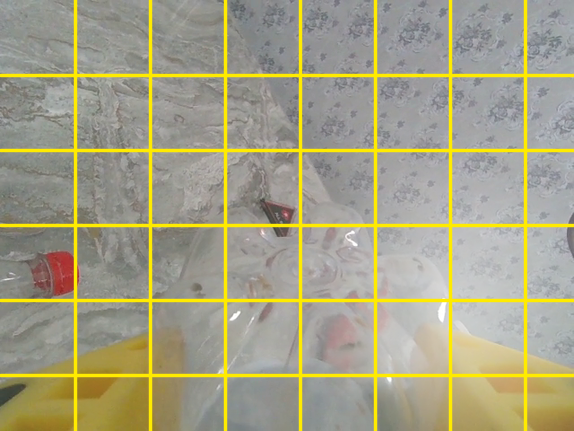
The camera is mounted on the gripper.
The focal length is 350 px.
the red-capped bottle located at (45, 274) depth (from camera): 9.2 in
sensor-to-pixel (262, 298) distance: 3.2 in
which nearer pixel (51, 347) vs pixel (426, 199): pixel (51, 347)
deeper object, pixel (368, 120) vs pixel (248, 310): pixel (368, 120)
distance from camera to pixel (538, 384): 2.5 in
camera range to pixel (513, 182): 21.5 in
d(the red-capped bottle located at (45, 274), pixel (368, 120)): 21.1 in
